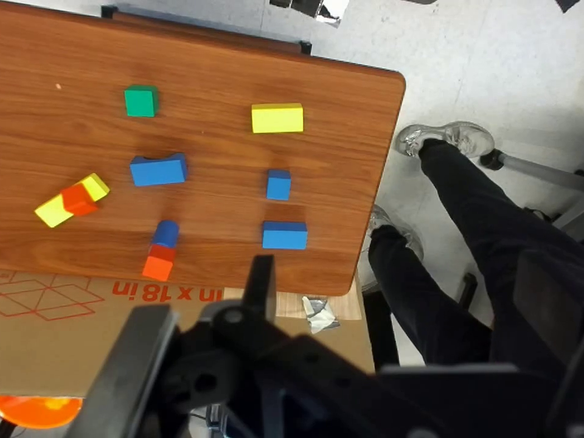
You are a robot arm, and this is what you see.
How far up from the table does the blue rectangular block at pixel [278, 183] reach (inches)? It stands 1.1 inches high.
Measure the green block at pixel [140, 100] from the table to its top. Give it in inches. Its top is 1.2 inches up.
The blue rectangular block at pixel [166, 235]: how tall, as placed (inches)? I'd say 2.1 inches.
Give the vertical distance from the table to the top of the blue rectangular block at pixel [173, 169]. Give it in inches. Its top is 1.2 inches up.
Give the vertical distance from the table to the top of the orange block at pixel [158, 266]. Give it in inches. Its top is 3.8 inches up.
